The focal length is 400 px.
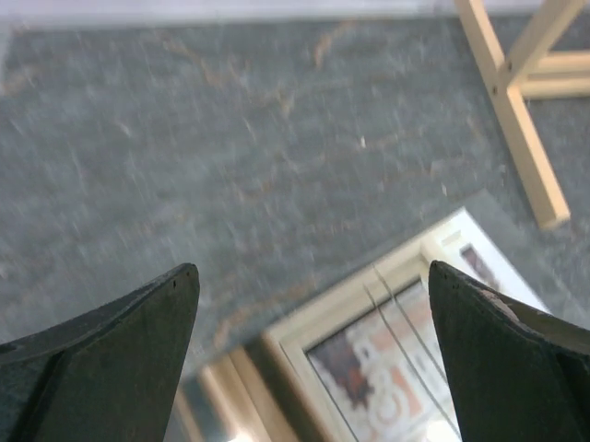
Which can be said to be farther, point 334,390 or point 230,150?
point 230,150

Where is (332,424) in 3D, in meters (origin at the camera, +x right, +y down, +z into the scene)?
(0.024, 0.131, 0.252)

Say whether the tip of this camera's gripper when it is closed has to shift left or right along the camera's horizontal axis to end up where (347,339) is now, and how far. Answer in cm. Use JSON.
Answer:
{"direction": "right", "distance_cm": 3.0}

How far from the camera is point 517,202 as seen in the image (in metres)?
0.322

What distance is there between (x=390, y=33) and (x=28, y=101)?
33.5cm

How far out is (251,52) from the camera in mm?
376

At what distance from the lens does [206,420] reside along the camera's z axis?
0.828 ft

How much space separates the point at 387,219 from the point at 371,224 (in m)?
0.013

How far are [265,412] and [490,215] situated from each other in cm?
22.8

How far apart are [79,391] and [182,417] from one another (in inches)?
7.93

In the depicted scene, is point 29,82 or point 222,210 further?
point 29,82

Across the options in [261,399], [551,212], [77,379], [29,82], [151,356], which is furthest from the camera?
[29,82]

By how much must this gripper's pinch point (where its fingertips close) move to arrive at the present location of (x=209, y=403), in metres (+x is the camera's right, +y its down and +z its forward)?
(-0.061, 0.098, 0.107)

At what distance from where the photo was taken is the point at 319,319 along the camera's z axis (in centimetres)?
27.8

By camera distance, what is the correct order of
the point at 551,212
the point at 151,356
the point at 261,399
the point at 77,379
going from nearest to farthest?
the point at 77,379 → the point at 151,356 → the point at 261,399 → the point at 551,212

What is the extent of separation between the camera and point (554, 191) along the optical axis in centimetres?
30.0

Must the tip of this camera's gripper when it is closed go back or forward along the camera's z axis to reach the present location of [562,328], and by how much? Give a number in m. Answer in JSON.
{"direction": "back", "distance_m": 0.066}

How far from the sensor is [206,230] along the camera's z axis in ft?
1.001

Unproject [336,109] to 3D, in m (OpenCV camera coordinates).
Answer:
(0.037, -0.100, 0.353)

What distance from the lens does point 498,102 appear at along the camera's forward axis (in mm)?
352

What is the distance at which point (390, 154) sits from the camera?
1.103ft

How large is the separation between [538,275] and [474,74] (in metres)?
0.201

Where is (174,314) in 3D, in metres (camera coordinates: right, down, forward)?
(-0.037, 0.029, 0.125)

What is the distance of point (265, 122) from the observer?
345mm

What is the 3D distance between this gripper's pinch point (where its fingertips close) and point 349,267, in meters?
0.151

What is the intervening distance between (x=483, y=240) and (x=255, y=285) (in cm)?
17.9
